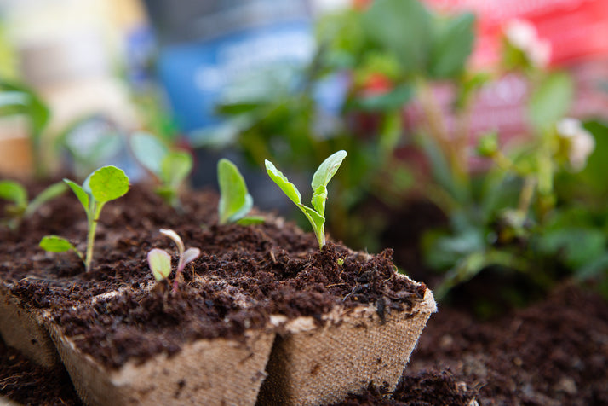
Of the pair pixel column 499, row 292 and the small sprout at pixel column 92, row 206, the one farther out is pixel column 499, row 292.
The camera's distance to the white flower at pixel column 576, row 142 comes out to 33 cm.
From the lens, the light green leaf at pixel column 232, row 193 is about 25 cm away.
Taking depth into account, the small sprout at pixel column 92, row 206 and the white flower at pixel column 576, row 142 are 23 cm apart.
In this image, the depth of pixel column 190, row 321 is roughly 20 cm.
